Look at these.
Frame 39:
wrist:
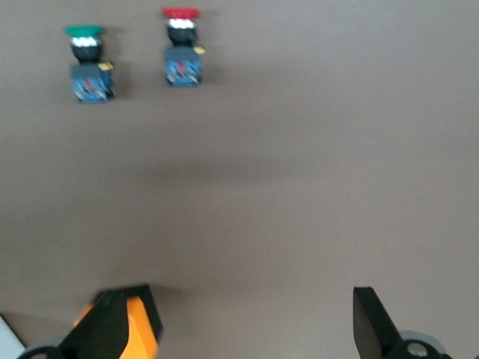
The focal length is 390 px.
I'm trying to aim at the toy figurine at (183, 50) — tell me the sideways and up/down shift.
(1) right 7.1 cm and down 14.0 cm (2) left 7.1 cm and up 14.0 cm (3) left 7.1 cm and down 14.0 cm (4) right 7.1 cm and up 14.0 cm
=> 2
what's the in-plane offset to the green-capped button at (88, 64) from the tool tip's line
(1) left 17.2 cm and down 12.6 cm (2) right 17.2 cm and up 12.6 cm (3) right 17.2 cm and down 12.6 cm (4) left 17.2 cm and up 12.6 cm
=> 4
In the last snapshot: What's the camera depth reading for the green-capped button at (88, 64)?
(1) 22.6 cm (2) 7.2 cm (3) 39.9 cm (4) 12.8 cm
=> 3
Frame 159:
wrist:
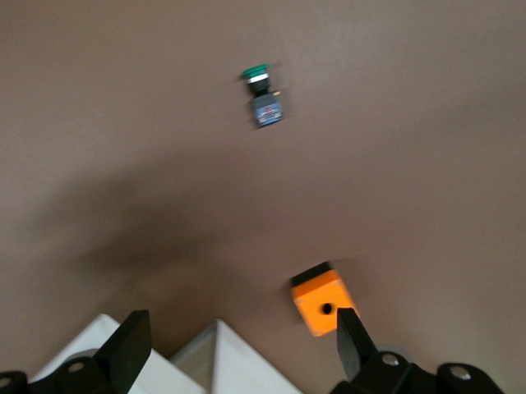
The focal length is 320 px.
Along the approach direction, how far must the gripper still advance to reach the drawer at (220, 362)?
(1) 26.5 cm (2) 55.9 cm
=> 1
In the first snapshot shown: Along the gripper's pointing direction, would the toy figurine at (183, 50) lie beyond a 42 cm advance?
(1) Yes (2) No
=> 2
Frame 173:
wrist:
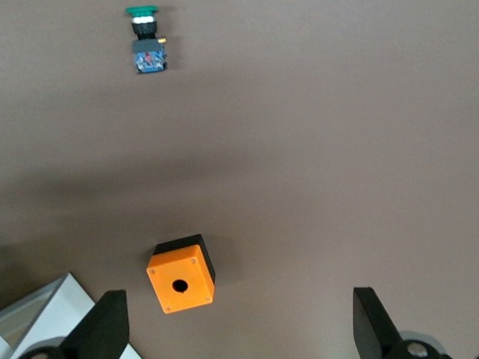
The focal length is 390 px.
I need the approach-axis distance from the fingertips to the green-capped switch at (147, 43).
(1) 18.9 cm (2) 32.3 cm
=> 2
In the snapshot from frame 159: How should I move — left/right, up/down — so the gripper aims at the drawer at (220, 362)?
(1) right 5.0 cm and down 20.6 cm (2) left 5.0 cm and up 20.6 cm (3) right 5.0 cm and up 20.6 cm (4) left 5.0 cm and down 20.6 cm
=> 4
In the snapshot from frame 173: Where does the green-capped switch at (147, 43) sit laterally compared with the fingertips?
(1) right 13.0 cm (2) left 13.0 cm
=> 2
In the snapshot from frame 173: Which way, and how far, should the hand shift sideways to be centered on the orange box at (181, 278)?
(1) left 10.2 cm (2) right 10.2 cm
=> 1
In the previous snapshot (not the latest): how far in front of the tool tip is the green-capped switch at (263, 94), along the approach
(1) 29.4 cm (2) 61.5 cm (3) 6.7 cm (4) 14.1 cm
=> 1
